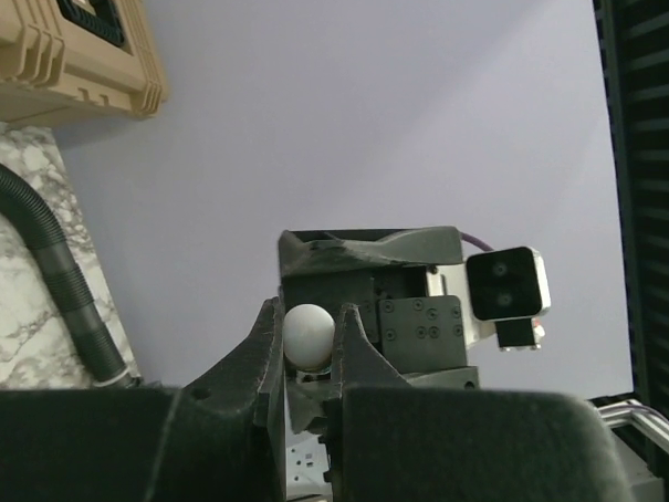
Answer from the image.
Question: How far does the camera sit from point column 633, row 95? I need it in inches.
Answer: 88.0 in.

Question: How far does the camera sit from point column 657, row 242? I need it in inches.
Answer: 92.2 in.

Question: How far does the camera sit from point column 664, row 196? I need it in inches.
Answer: 87.4 in.

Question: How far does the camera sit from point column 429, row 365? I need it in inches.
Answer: 8.9 in.

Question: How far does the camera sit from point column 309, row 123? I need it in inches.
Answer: 30.1 in.

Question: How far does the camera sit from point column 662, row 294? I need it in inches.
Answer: 94.7 in.

